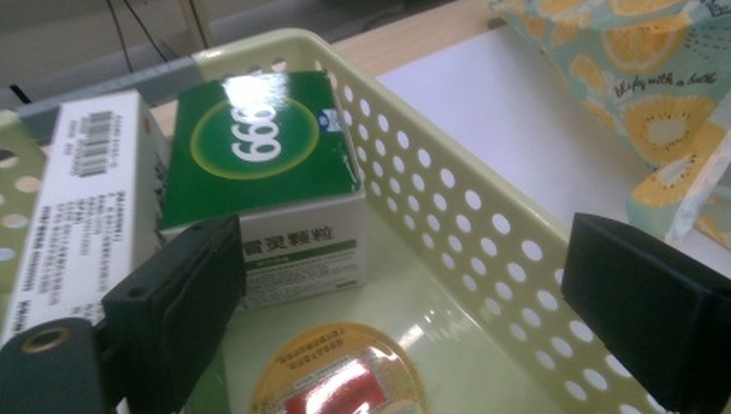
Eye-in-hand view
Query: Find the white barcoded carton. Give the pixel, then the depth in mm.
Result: x=78, y=207, 117 mm
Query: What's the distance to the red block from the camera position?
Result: I don't see a red block.
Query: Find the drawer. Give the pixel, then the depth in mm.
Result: I can't tell, because I don't see any drawer.
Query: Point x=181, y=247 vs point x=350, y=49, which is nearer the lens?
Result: Point x=181, y=247.
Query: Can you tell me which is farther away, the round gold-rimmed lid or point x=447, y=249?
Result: Point x=447, y=249.
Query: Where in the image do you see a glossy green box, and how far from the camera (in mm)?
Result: x=259, y=137, 160 mm
